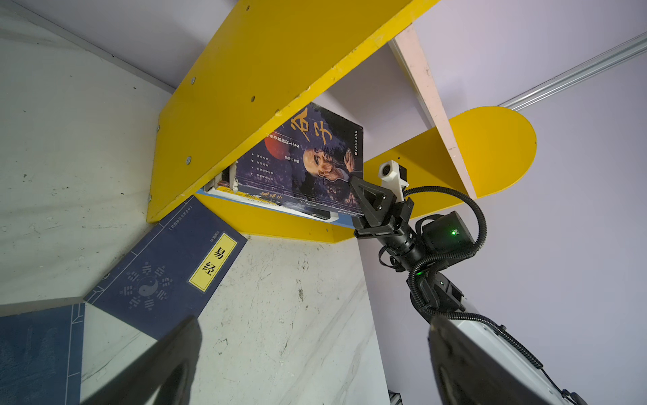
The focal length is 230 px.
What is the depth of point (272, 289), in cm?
49.5
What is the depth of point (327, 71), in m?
0.16
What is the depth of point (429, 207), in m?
0.57
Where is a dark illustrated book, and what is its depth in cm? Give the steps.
Location: (160, 286)
Endpoints: (137, 243), (204, 306)
Size in the image = sqrt((204 - 137)^2 + (306 - 243)^2) = 92 px
True size ≈ 13.2 cm
Distance = focal length * true size / size in the image = 230 * 13.2 / 92 = 33.0 cm
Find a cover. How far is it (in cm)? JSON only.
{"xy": [50, 342], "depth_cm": 24.0}
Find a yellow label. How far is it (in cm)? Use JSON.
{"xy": [203, 276], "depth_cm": 37.8}
